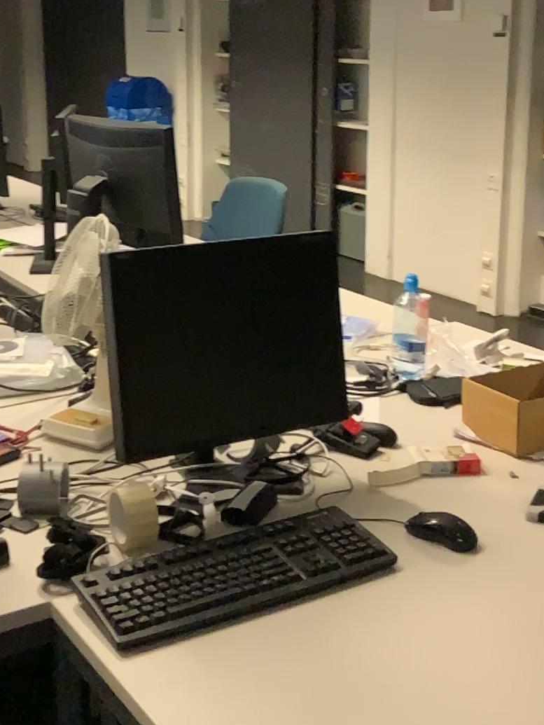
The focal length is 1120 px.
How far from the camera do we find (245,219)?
3.67m

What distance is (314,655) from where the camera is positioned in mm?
1473

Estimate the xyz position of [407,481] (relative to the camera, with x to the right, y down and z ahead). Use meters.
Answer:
(0.24, 0.21, 2.01)

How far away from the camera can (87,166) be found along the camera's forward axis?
305cm

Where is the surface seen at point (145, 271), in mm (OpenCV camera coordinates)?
(-207, -148, 1817)

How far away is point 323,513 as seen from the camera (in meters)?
1.86

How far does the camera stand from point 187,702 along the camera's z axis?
1.38 metres

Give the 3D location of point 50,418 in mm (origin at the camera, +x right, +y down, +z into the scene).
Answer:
(-450, 114, 2281)

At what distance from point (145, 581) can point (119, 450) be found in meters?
0.36

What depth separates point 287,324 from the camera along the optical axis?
6.44ft

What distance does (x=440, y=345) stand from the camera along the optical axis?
2.76m

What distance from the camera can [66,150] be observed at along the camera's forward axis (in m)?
3.12

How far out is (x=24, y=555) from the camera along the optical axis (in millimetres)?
1728
